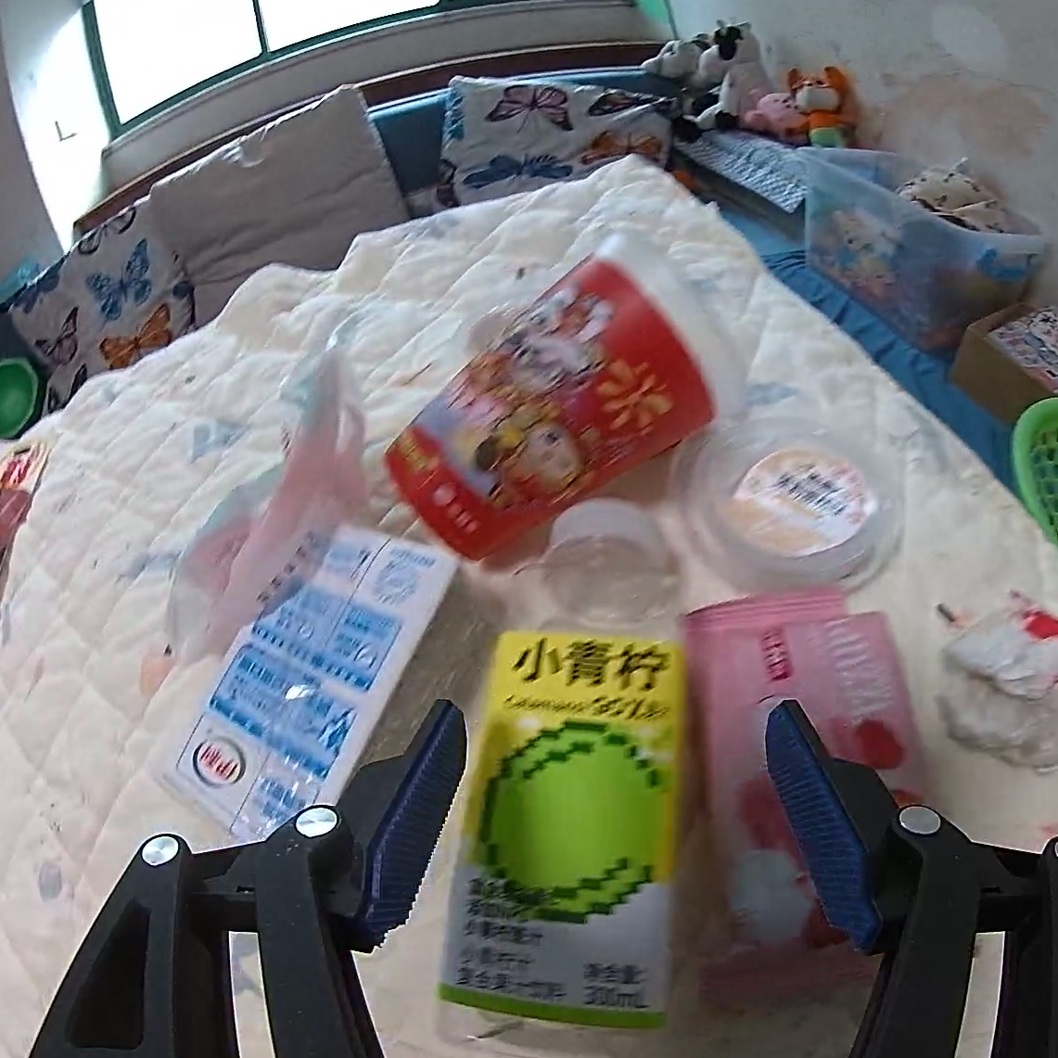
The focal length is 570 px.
(1) Using top-left origin pixel coordinates, which of the red paper cup or the crumpled red-stained tissue has the minimum vertical coordinate?
1: the crumpled red-stained tissue
2: the red paper cup
Solution: 2
(2) If someone at the camera is told to take the rightmost of the two, which do they pick, the pink packet at (x=808, y=666) or the crumpled red-stained tissue?
1: the crumpled red-stained tissue
2: the pink packet
Solution: 1
(3) In a top-to-bottom list of what's in the photo, would the yellow-green bottle at (x=574, y=814) be placed after the red paper cup?
1: no
2: yes
Solution: 2
(4) If this photo were flipped horizontally, which side would the crumpled red-stained tissue be on, right or left?
1: right
2: left
Solution: 2
(5) Explaining to a person looking back at the camera: is the red paper cup on their left or right relative to the pink packet at (x=808, y=666)?
1: left
2: right
Solution: 2
(6) After turning this image 90 degrees to the right, is the blue-white carton at (x=305, y=676) in the bottom or top half?
1: top
2: bottom
Solution: 1
